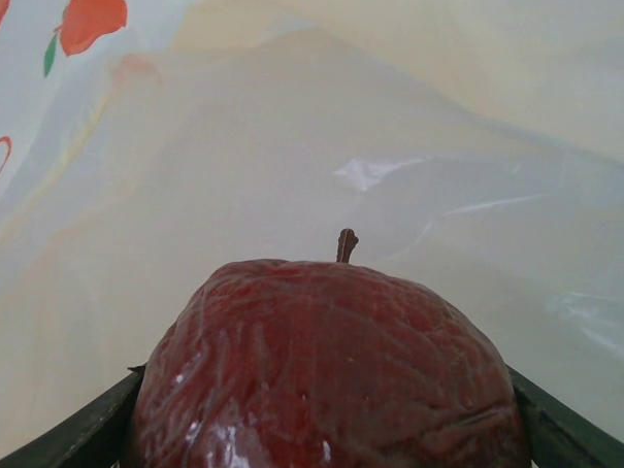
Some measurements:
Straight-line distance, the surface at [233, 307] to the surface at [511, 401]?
53 mm
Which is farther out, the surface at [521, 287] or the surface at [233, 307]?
the surface at [521, 287]
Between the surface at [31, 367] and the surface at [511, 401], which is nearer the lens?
the surface at [511, 401]
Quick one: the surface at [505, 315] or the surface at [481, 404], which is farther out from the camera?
the surface at [505, 315]
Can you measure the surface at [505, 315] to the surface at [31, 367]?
313 mm
